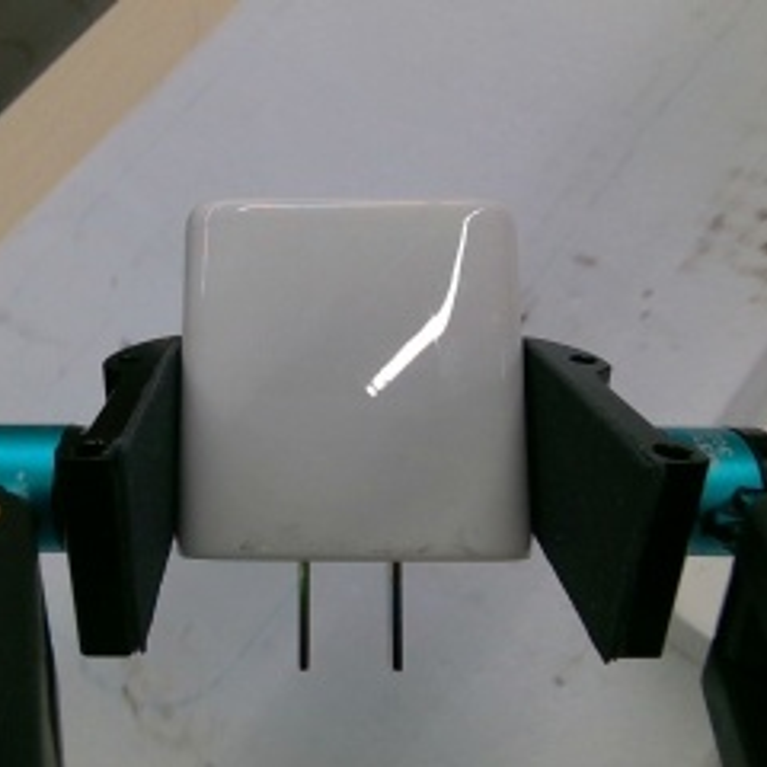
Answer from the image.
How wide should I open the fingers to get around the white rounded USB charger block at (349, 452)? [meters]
roughly 0.045 m
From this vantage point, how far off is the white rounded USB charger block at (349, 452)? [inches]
roughly 3.5 in
